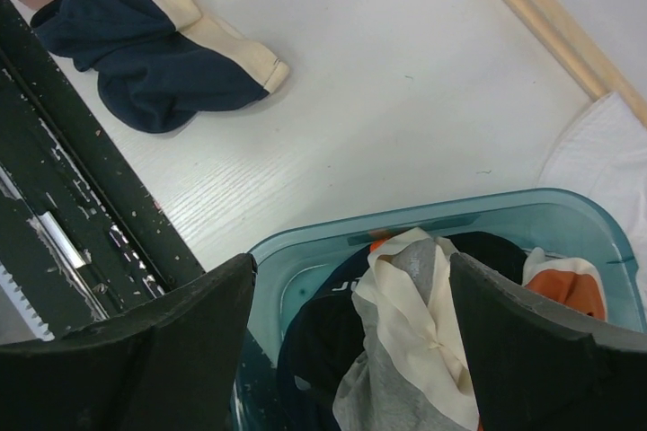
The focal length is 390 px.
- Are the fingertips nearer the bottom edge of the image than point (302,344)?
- no
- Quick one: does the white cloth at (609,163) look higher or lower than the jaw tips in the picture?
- higher
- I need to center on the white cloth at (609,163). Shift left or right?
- right
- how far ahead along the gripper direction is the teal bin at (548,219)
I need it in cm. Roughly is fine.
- about 15 centimeters
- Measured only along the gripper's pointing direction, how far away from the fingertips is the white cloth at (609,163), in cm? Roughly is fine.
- about 22 centimeters
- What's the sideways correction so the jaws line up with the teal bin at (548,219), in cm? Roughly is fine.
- 18 centimeters to the right
